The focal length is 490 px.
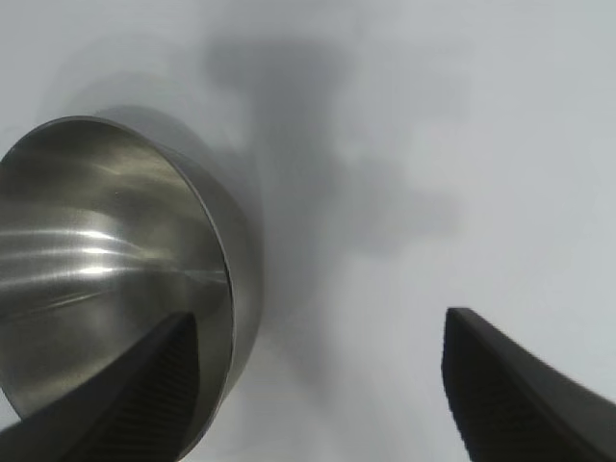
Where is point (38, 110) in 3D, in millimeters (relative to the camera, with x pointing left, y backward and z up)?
(183, -335, 74)

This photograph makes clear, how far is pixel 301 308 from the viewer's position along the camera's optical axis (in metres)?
0.277

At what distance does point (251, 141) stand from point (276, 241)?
0.059 m

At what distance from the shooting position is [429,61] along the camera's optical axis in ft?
0.817

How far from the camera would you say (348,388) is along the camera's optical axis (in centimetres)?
26.8

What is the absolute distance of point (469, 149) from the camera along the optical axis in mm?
244

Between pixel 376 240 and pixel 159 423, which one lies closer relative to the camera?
pixel 159 423

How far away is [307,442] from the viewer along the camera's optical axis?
0.276 metres

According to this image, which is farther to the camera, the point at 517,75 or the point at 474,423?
the point at 517,75

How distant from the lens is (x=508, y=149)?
238 mm

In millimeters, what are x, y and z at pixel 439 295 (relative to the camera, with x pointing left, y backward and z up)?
(-65, -251, -38)

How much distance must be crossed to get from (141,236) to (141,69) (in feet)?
0.336

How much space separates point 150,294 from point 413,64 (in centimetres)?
20.1

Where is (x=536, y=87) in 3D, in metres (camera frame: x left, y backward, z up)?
(-0.105, -0.233, 0.062)

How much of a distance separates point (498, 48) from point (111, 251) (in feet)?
0.804

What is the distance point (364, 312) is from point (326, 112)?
0.360 feet

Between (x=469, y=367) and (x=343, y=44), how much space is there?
0.660ft

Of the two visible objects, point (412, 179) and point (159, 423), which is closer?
point (159, 423)

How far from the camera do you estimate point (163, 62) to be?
0.300 meters

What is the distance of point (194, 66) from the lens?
0.293 meters

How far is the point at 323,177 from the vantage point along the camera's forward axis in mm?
270
